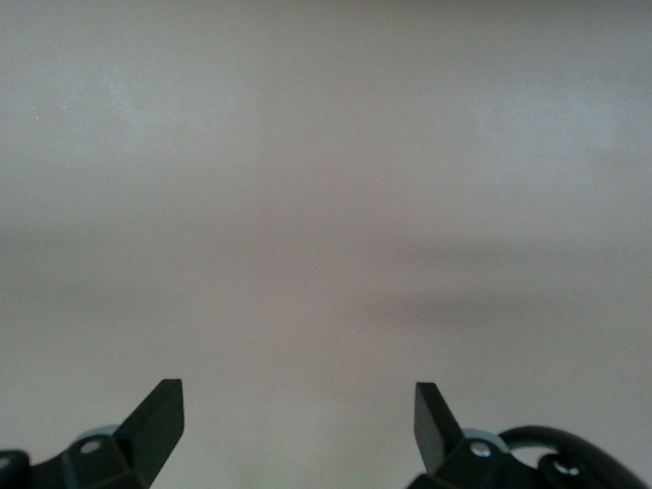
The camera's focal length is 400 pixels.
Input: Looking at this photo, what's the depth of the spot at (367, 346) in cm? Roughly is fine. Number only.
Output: 59
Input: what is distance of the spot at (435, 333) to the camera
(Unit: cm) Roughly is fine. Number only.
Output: 59
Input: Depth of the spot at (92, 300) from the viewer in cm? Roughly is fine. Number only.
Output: 56
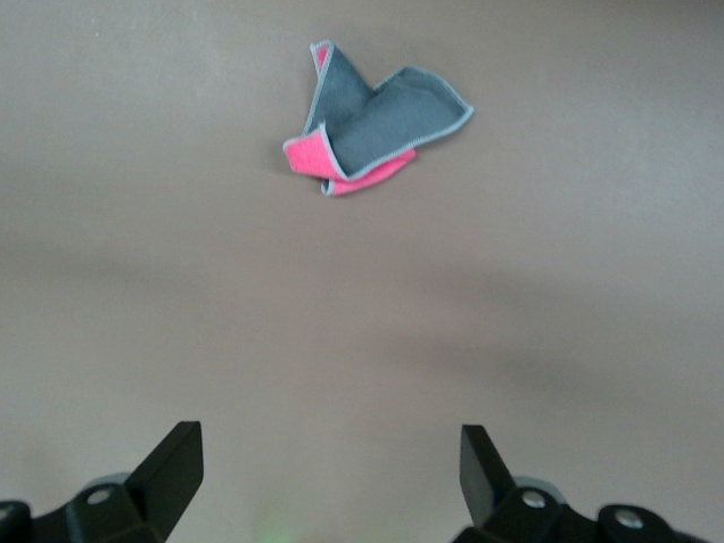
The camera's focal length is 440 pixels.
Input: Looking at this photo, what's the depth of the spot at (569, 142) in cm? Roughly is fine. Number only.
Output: 48
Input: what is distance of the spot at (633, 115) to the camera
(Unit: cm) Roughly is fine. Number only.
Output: 47
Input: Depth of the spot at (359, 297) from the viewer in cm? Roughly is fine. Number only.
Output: 52
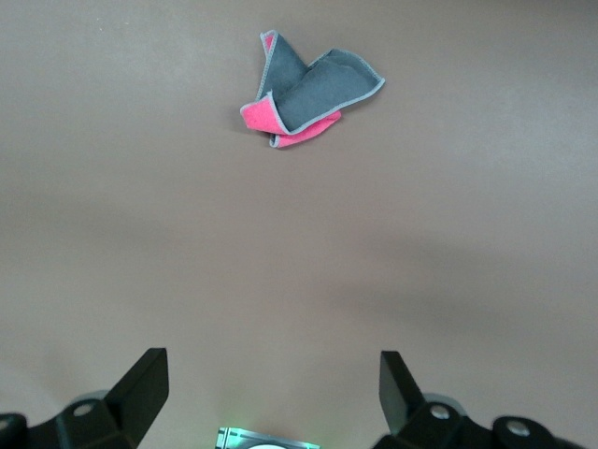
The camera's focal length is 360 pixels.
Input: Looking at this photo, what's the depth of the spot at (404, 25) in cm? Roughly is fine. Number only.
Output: 49
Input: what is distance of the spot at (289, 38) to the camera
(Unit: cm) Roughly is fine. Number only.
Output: 50
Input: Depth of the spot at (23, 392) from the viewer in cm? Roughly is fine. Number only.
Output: 65
